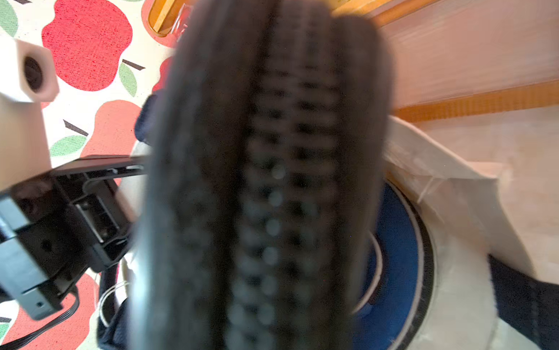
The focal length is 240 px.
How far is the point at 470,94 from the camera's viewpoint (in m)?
0.279

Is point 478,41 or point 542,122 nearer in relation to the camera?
point 542,122

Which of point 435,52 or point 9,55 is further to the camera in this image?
point 435,52

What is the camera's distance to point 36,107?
0.139 meters

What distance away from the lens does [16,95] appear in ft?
0.401

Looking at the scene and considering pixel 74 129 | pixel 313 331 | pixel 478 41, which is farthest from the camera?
pixel 74 129

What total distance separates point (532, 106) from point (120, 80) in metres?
0.664

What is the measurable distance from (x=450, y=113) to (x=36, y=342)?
78.2 cm

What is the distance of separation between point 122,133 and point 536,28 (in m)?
0.673

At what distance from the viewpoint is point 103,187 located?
0.129m

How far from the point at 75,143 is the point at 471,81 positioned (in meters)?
0.668

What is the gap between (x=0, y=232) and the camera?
10.5 centimetres

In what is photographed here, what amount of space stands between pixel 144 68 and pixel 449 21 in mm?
577

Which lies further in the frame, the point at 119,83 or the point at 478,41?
the point at 119,83

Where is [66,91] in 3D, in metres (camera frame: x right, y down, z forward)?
(-0.430, -0.156, 0.451)

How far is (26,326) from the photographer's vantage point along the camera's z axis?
1.400 ft

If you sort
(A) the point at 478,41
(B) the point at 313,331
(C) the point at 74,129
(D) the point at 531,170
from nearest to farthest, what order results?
1. (B) the point at 313,331
2. (D) the point at 531,170
3. (A) the point at 478,41
4. (C) the point at 74,129

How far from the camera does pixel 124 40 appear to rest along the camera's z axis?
1.664ft

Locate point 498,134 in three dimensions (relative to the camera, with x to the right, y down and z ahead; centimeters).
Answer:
(22.4, -3.9, 26.7)

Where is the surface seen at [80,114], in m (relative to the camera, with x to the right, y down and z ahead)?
(-0.415, -0.117, 0.469)

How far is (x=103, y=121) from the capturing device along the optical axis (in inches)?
19.47

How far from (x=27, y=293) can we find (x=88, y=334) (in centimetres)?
53.4

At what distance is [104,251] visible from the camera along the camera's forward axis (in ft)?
0.432
